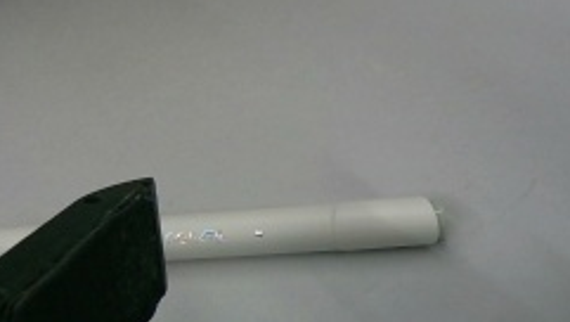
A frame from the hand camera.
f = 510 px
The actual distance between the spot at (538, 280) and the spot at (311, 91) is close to 0.09 m.
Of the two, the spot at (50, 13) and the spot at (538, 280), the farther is the spot at (50, 13).
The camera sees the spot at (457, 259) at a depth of 0.13 m.
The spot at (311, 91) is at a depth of 0.17 m.
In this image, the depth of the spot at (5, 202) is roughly 0.19 m.
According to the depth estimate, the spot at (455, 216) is 0.13 m from the camera.
